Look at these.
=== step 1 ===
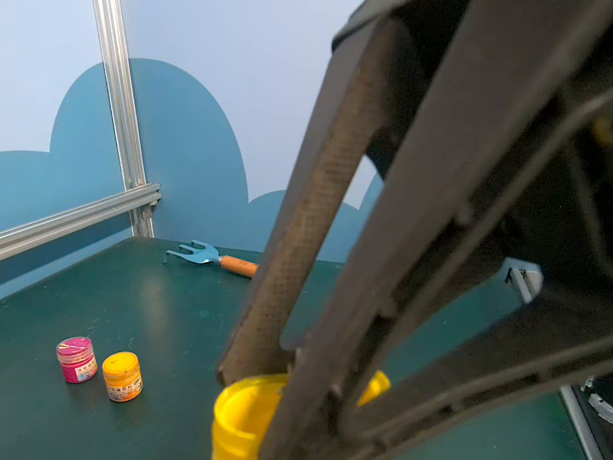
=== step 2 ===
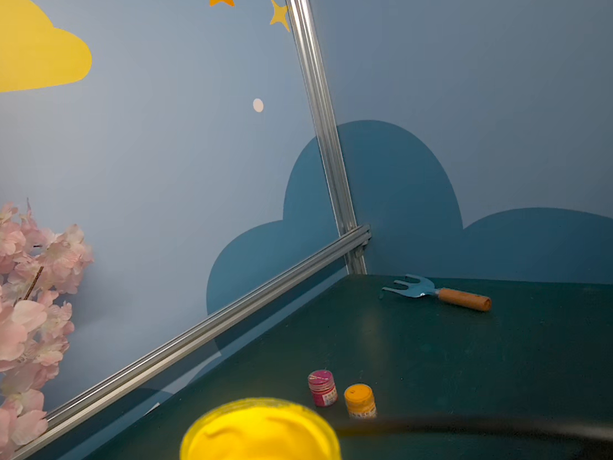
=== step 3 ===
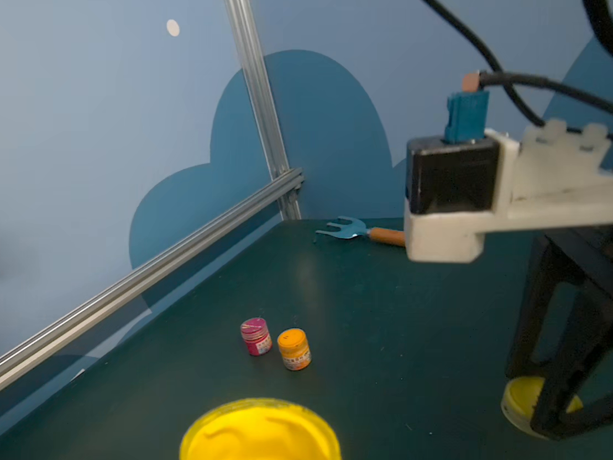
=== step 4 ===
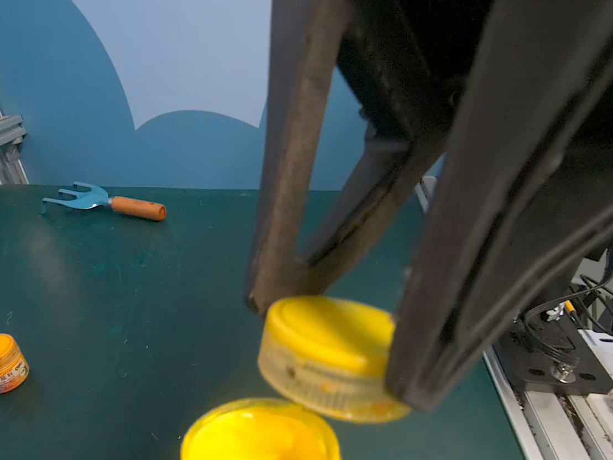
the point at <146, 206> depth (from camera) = 19.1 in
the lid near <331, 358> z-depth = 2.8 in
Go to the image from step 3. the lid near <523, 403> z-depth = 8.5 in
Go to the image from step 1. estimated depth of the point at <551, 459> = 11.9 in
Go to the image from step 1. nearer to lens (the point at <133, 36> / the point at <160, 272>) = The point at <160, 272>
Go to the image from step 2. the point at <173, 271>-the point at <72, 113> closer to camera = The point at <72, 113>
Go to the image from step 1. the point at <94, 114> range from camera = 25.0 in
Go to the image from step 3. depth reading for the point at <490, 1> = 21.8 in
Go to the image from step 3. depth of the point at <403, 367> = 14.7 in
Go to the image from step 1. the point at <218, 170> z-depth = 26.8 in
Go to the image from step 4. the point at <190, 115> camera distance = 22.4 in
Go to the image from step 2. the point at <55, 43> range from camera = 18.6 in
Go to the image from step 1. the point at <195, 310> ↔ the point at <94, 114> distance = 15.9 in
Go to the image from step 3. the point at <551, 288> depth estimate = 8.6 in
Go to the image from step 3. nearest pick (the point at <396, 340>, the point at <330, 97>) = The point at <396, 340>
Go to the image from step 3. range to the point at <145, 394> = 16.1 in
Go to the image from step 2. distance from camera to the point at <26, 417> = 7.7 in
